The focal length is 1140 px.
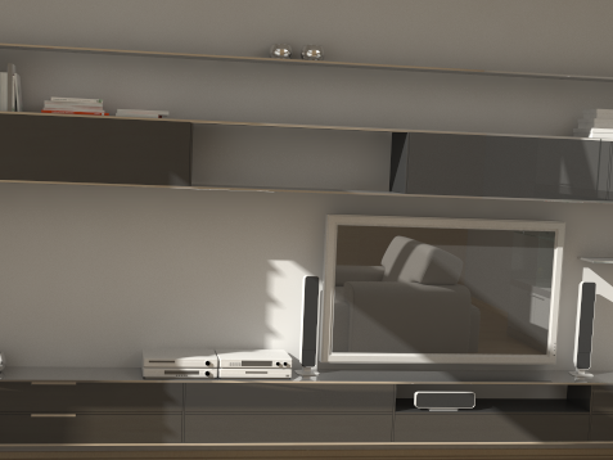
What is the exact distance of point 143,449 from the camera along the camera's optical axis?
18.2 ft

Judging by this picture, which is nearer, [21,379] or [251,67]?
[21,379]

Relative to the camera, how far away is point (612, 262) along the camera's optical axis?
570 centimetres

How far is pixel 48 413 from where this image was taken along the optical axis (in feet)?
17.0

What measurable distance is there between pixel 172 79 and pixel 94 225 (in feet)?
2.59

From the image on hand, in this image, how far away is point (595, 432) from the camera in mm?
5649

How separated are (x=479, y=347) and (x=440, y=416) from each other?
45cm

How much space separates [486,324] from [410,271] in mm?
484

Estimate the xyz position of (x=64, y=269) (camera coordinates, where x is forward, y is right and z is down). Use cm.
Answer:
(543, -115, 19)

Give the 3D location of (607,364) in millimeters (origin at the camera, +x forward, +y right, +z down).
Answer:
(5953, 1578, 705)

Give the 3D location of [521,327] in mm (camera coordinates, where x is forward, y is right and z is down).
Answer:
(5757, 1087, 492)

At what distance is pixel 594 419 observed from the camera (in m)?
5.64

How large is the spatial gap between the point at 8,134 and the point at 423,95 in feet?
6.57

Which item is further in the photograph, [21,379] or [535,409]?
[535,409]

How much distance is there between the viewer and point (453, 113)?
18.7ft

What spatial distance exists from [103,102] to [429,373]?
81.6 inches

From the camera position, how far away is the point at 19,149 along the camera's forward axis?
5059mm

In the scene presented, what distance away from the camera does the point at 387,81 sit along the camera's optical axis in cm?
563

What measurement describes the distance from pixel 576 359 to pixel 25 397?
2.73 m

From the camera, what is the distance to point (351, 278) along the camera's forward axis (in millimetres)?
5585

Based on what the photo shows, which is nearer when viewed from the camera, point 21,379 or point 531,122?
point 21,379
